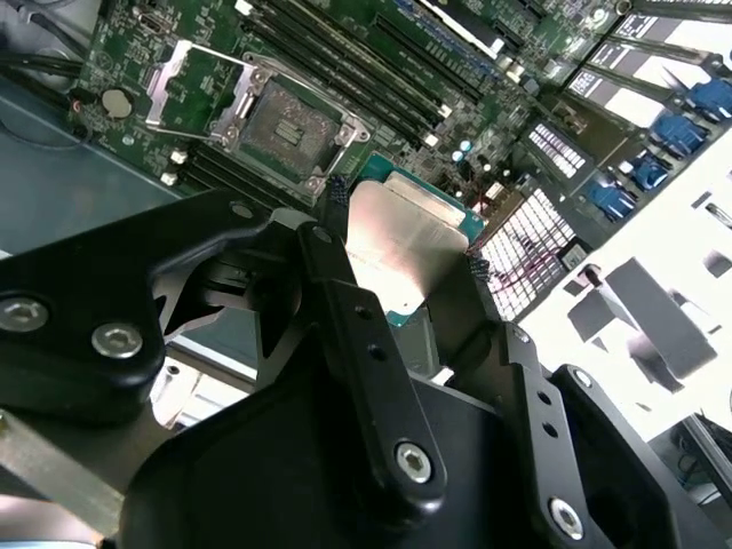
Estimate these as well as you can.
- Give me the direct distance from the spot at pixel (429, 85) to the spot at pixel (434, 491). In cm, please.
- 30.4 cm.
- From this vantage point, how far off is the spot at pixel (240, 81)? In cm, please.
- 30.5 cm.
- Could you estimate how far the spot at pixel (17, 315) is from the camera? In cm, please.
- 6.0 cm.
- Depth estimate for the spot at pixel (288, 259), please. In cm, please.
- 10.6 cm.
